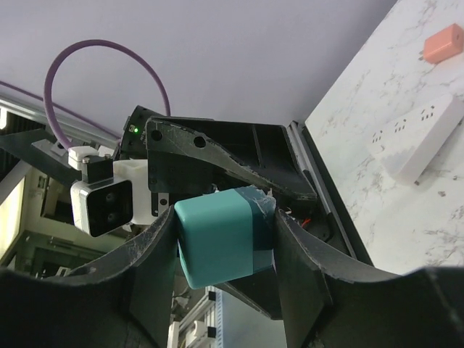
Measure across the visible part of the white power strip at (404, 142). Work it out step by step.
Physical size ≈ 12.2 cm
Edges: (385, 169), (439, 97)
Size in pixels = √((439 − 385)² + (169 − 97)²) = 90 px
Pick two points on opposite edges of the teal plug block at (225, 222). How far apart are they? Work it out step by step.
Physical size ≈ 4.3 cm
Edges: (218, 191), (238, 278)
Size in pixels = √((238 − 218)² + (278 − 191)²) = 89 px
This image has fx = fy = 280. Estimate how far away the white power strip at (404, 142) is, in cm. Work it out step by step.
Depth = focal length × physical size ÷ size in pixels = 280 × 12.2 ÷ 90 = 38.0 cm
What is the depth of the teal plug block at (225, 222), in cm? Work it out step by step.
Depth = focal length × physical size ÷ size in pixels = 280 × 4.3 ÷ 89 = 13.5 cm
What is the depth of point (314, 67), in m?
0.74
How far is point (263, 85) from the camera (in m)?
0.77
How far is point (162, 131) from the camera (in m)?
0.20
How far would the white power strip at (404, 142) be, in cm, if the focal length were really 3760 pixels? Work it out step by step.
Depth = focal length × physical size ÷ size in pixels = 3760 × 12.2 ÷ 90 = 509.7 cm
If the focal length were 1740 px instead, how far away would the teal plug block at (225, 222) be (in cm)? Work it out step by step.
Depth = focal length × physical size ÷ size in pixels = 1740 × 4.3 ÷ 89 = 84.1 cm
